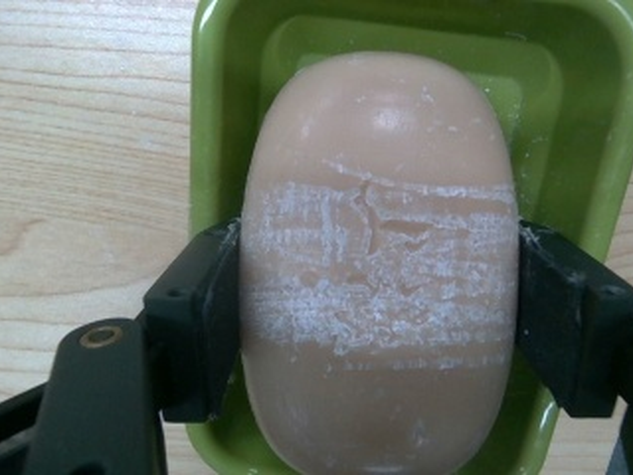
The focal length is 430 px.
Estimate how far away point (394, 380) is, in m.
0.07
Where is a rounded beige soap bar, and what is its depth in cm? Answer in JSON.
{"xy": [380, 252], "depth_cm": 7.2}
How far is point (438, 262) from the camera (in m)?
0.07
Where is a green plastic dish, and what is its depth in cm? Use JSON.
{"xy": [558, 58], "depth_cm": 10.0}
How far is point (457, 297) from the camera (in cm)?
7.5
